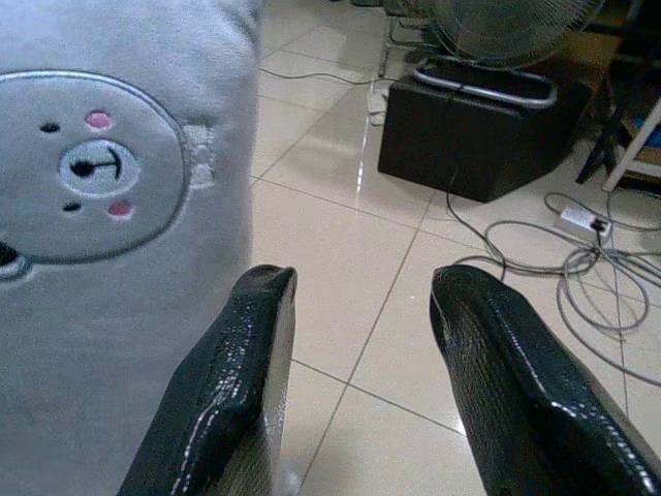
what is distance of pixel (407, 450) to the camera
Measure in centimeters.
Looks like 77.2 cm.
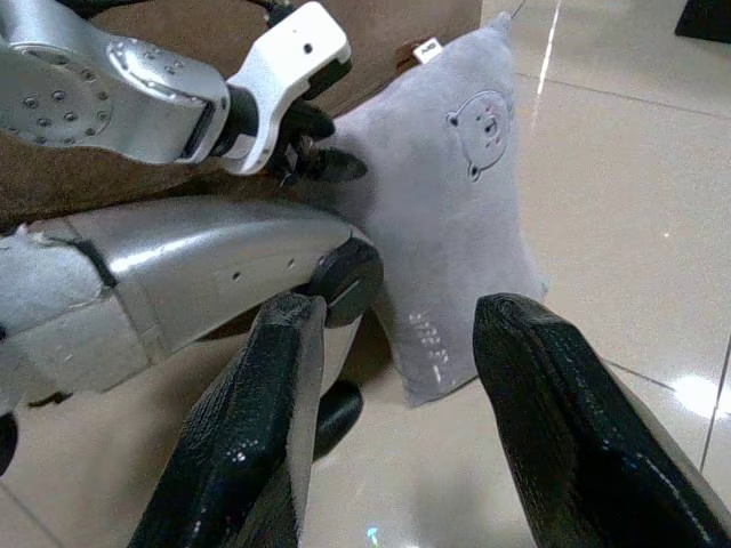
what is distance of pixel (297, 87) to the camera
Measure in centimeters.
Looks like 28.4 cm.
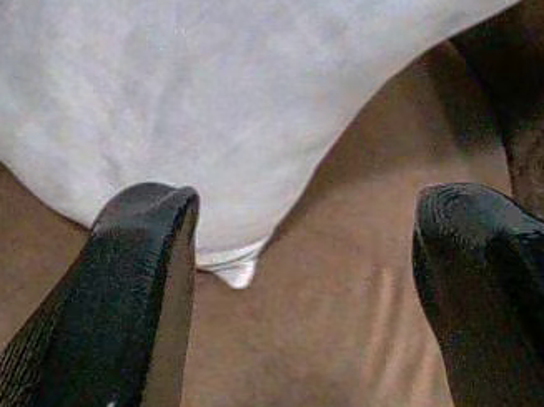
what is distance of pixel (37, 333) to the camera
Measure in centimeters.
Looks like 6.5 cm.
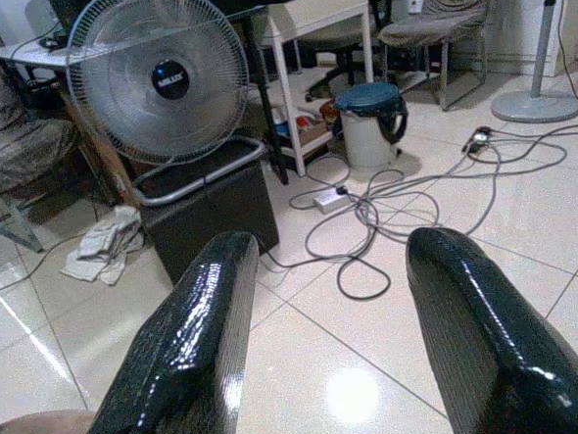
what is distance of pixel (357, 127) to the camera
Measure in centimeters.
Looks like 146.6 cm.
